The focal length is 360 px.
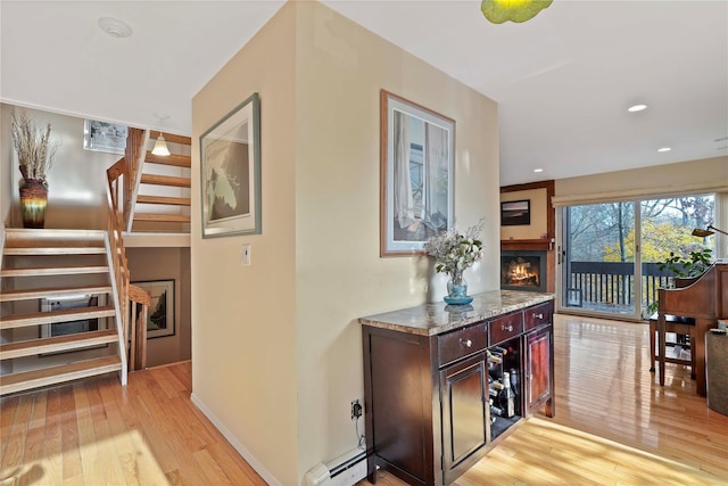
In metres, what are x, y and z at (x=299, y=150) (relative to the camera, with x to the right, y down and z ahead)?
(-0.30, -0.43, 1.64)

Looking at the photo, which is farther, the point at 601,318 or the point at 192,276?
the point at 601,318

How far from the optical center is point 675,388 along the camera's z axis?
2975 millimetres

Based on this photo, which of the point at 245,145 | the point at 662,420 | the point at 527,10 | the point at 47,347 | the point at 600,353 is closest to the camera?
the point at 527,10

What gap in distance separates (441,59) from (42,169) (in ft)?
15.6

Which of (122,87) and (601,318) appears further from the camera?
(601,318)

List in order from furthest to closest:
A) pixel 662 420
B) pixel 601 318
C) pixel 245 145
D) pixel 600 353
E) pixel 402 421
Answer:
pixel 601 318 → pixel 600 353 → pixel 662 420 → pixel 245 145 → pixel 402 421

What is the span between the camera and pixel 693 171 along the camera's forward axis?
504 centimetres

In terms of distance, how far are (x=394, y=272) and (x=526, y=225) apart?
18.6ft

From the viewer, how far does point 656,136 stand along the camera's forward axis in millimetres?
3908

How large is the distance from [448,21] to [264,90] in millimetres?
1028

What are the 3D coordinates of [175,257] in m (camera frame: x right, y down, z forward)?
(-2.98, 0.23, 5.62)

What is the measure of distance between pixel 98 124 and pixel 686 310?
7010 mm

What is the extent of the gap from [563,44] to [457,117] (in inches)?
28.4

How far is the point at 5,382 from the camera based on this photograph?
2730mm

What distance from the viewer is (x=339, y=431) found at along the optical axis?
1.80m

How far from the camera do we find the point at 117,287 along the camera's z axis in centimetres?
371

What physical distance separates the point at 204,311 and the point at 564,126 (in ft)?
12.3

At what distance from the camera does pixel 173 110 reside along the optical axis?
2.99 meters

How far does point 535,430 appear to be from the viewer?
2.31 m

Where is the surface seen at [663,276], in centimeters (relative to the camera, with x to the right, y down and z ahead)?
(454, 50, 539)

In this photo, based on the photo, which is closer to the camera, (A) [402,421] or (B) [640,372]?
(A) [402,421]

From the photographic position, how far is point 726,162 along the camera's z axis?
15.8ft
